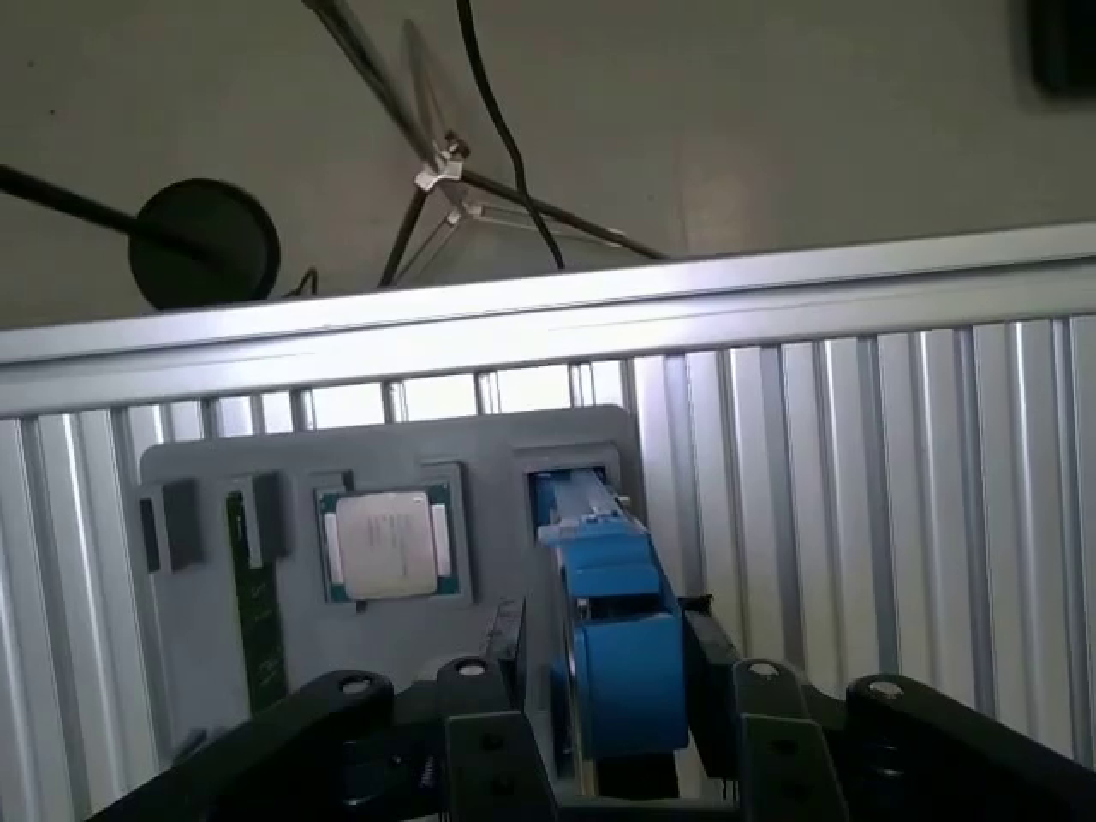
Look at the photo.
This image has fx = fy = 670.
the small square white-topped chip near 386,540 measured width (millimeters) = 37
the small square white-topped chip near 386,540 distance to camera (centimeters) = 26.5
